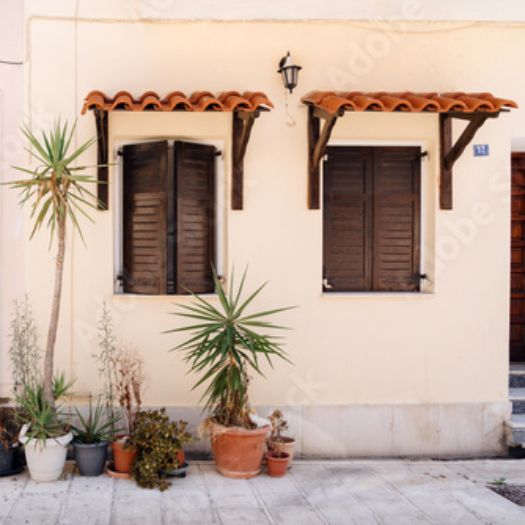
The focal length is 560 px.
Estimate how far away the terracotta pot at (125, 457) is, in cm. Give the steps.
Edges: (122, 435), (126, 474)
Physical size: about 34.0 cm
Apparent size = sqrt((126 - 122)^2 + (474 - 435)^2) = 39 px
Distance from the camera = focal length * physical size / apparent size = 560 * 34.0 / 39 = 488.2 cm
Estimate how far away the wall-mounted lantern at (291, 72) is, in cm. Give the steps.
Edges: (288, 51), (291, 93)
Physical size: about 40.3 cm
Apparent size = sqrt((291 - 288)^2 + (93 - 51)^2) = 42 px
Distance from the camera = focal length * physical size / apparent size = 560 * 40.3 / 42 = 537.3 cm
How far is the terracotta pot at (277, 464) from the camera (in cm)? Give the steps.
Edges: (277, 451), (277, 477)
Physical size: about 23.1 cm
Apparent size = 477 - 451 = 26 px
Distance from the camera = focal length * physical size / apparent size = 560 * 23.1 / 26 = 497.5 cm
